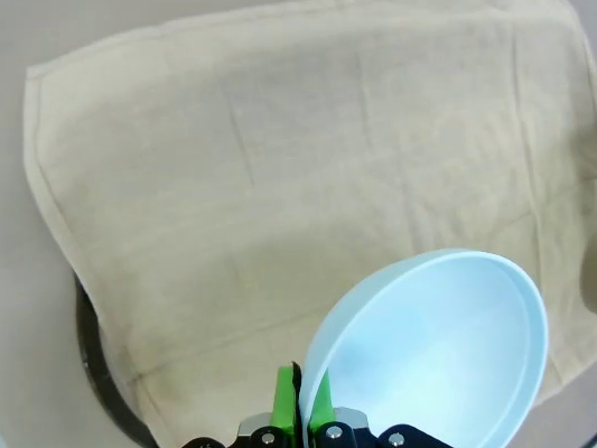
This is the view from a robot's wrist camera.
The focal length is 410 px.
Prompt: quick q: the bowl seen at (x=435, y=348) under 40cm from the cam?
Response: yes

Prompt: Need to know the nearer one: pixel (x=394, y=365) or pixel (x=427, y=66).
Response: pixel (x=394, y=365)

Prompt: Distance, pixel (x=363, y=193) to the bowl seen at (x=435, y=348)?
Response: 10cm

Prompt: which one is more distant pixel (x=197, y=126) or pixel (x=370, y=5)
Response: pixel (x=370, y=5)

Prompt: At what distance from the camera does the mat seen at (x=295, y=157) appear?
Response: 22cm

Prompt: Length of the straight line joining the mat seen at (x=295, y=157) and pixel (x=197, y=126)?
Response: 6cm

